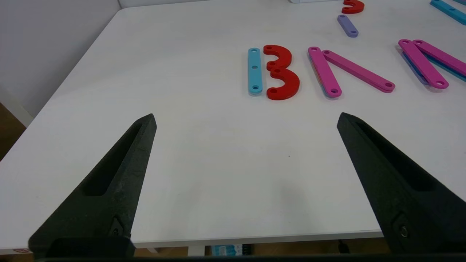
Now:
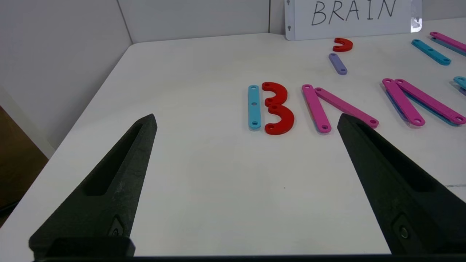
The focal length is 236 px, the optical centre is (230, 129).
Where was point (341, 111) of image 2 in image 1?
[351, 75]
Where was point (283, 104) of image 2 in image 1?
[287, 67]
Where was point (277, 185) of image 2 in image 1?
[280, 153]
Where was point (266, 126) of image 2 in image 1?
[268, 90]
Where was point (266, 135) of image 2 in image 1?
[268, 101]
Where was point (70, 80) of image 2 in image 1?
[48, 43]
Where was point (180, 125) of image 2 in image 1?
[172, 91]
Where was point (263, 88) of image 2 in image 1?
[265, 52]
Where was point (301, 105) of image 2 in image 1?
[307, 68]
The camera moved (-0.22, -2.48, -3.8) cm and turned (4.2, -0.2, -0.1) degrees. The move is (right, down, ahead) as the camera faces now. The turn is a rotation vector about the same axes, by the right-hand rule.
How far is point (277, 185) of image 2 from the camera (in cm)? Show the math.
In image 1: (280, 153)
Lens distortion: small
Corrected for the turn = (280, 153) rotated by (-4.2, 0.2, 0.1) degrees = (281, 171)
Parallax in y = 171 - 185 = -14 px
Pixels from centre = 171 - 129 = 42 px
Depth = (focal length · move down - pixels from centre · move ahead) / parallax = (236 · (-2.48) - 42 · (-3.8)) / (-14) = (-585.28 - (-159.6)) / (-14) = -425.68 / (-14) = 30.4 cm
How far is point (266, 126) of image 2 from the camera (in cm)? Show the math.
In image 1: (268, 90)
Lens distortion: small
Corrected for the turn = (268, 90) rotated by (-4.2, 0.2, 0.1) degrees = (269, 108)
Parallax in y = 108 - 126 = -18 px
Pixels from centre = 108 - 129 = -21 px
Depth = (focal length · move down - pixels from centre · move ahead) / parallax = (236 · (-2.48) - (-21) · (-3.8)) / (-18) = (-585.28 - 79.8) / (-18) = -665.08 / (-18) = 36.9 cm
